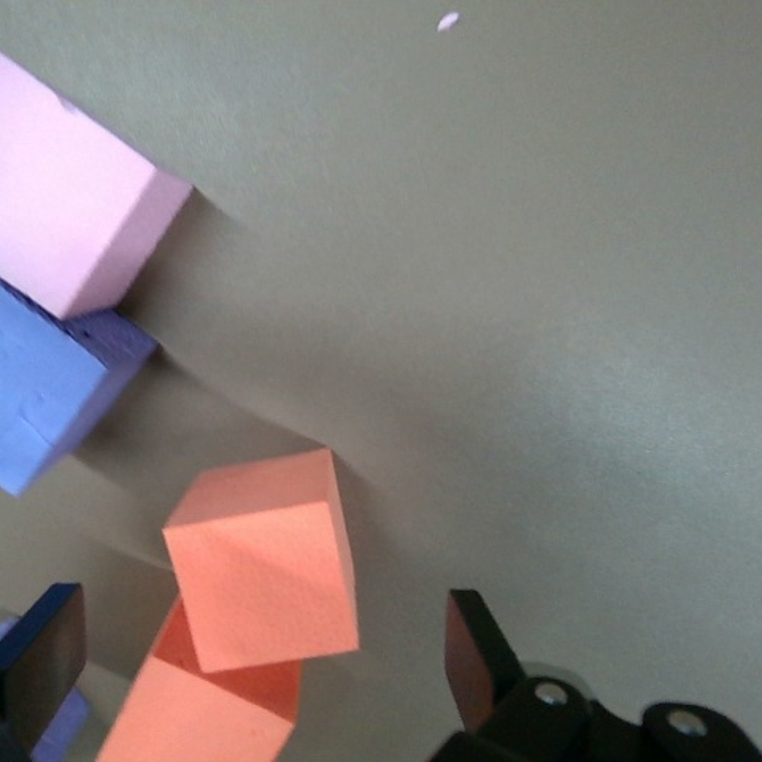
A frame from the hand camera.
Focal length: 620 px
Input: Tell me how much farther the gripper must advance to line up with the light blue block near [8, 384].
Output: 52 mm.
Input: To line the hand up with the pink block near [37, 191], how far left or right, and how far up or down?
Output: Left by 76 mm, then up by 122 mm.
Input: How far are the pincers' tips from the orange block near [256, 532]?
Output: 54 mm.
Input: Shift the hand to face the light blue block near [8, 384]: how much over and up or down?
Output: Left by 92 mm, then up by 59 mm.
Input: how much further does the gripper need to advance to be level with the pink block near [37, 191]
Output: 44 mm.
